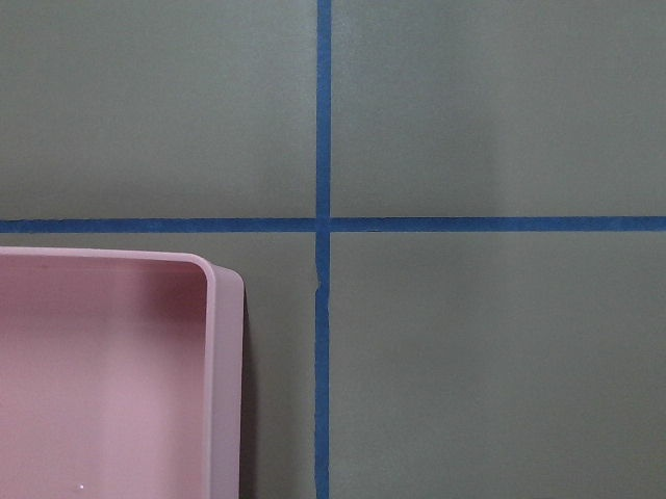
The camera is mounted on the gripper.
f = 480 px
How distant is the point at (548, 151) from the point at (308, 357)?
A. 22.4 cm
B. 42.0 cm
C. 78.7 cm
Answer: A
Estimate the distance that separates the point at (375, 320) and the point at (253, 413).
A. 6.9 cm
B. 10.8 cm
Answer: B
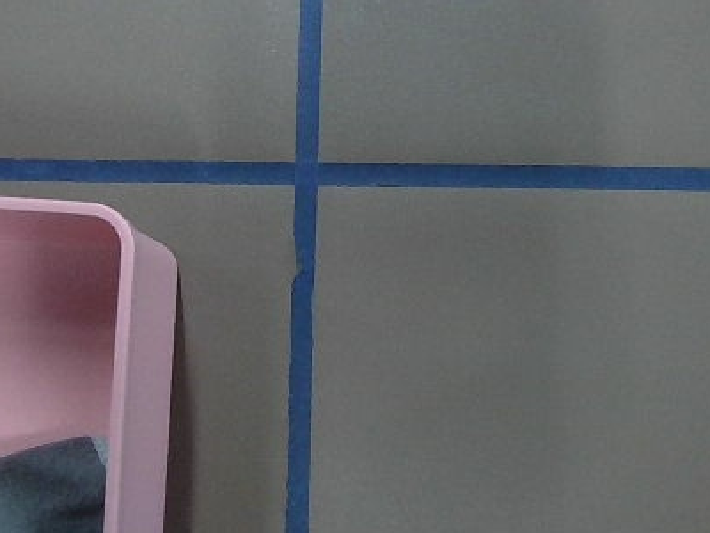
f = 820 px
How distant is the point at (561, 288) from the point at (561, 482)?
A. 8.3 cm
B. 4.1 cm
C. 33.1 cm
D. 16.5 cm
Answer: A
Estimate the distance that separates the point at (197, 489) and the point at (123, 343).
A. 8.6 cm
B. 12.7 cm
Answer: B
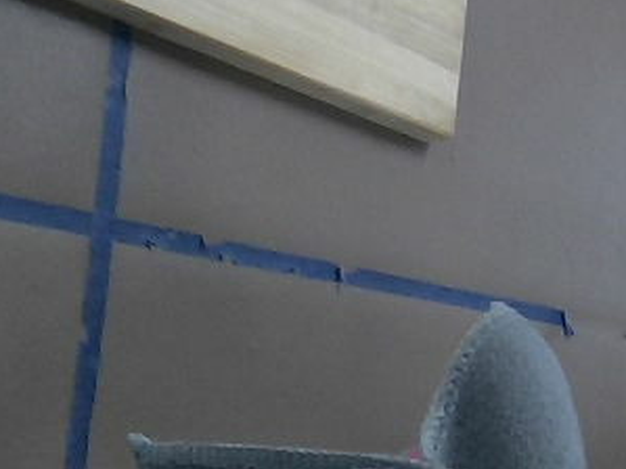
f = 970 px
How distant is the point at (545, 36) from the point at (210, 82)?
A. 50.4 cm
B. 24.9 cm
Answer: B
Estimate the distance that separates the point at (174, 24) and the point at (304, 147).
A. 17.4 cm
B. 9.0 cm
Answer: B
